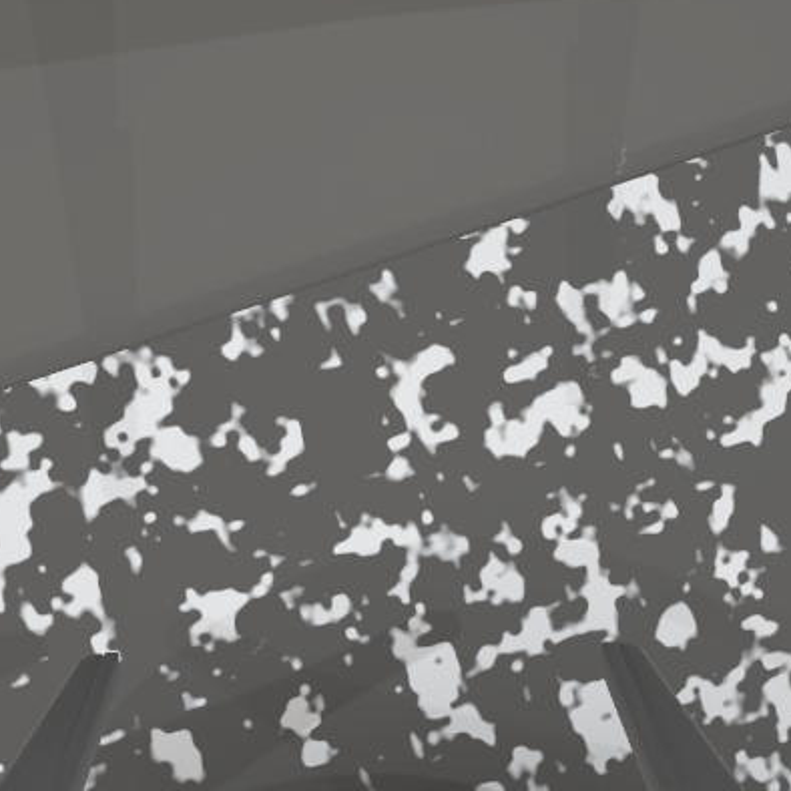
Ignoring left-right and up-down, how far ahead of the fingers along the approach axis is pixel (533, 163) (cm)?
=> Approx. 4 centimetres.
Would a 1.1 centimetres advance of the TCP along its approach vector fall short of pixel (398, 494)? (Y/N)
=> Y
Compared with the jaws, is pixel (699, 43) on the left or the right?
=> Confirmed: right.
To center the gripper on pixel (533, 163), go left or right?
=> Right, I think.
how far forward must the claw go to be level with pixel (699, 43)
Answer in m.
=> Something like 0.05 metres.
